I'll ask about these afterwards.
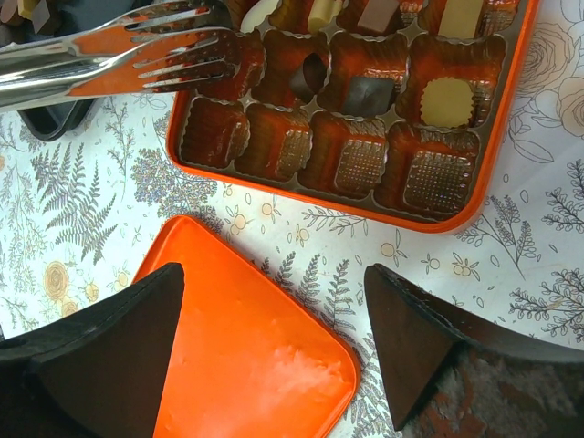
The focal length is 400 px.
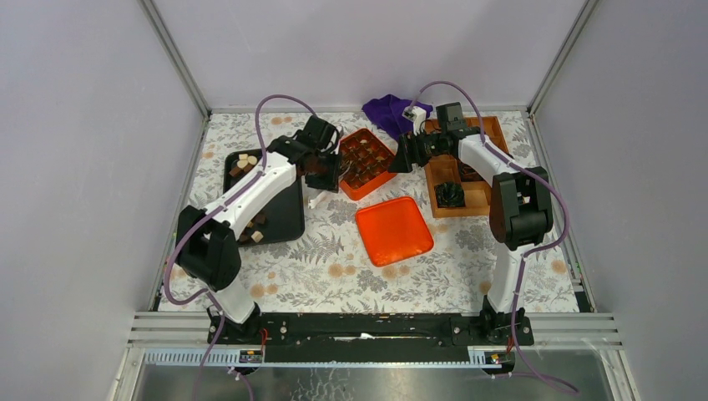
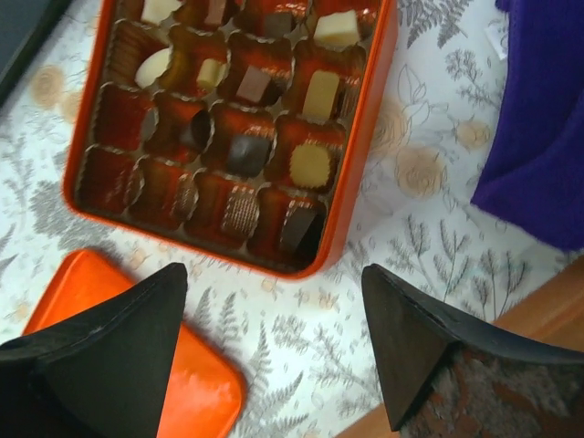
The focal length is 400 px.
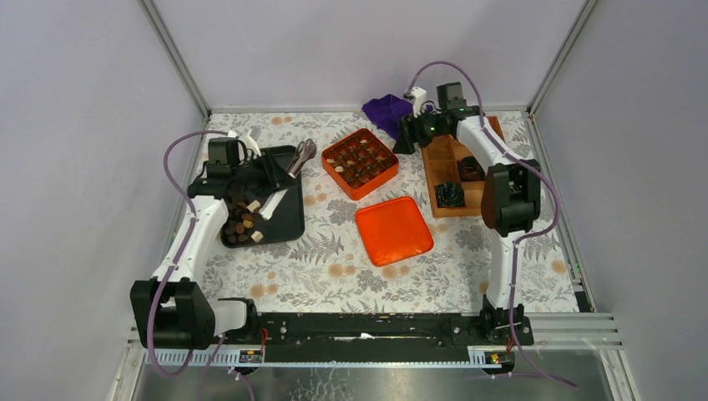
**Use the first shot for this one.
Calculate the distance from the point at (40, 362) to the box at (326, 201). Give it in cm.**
15.2 cm

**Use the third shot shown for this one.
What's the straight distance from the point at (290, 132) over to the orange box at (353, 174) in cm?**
4.9 cm

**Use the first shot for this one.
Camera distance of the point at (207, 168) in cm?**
23.9 cm

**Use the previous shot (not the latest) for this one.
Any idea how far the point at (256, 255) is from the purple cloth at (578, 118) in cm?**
18.4 cm

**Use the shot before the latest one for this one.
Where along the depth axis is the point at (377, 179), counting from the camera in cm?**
25.7 cm

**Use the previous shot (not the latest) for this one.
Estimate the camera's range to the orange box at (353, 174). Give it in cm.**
22.8 cm

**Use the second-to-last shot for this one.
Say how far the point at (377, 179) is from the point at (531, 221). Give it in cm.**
8.9 cm

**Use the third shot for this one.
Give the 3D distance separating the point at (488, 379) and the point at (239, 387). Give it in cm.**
23.7 cm

